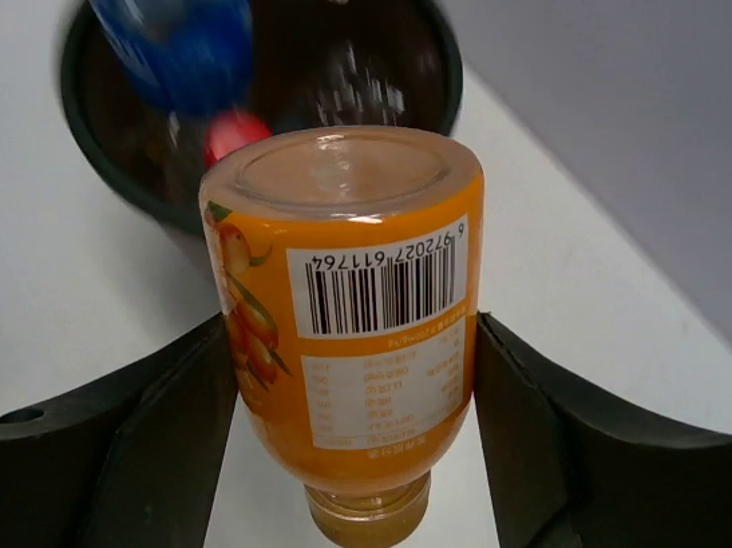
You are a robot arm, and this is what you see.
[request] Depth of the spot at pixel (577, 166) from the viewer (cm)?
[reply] ~52.4 centimeters
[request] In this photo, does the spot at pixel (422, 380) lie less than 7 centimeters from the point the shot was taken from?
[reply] no
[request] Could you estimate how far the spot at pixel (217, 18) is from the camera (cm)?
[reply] ~22.9 centimeters
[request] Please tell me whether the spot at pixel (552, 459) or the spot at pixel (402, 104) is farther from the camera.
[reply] the spot at pixel (402, 104)
